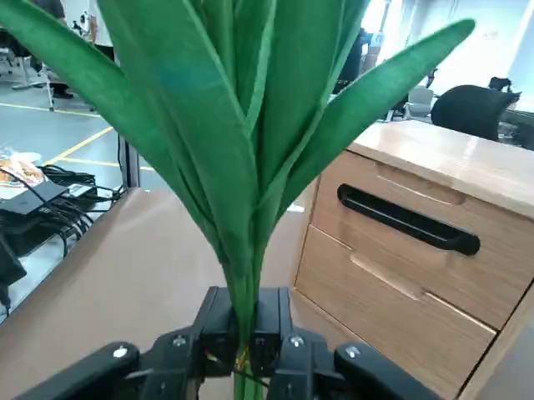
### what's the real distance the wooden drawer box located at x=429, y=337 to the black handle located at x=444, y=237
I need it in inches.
Approx. 6.6 in.

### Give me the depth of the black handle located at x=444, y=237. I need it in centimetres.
Approx. 39.4 cm.

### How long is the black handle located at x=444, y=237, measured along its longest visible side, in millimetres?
Approx. 200 mm.

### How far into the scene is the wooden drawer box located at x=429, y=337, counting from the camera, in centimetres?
Approx. 46.0 cm.

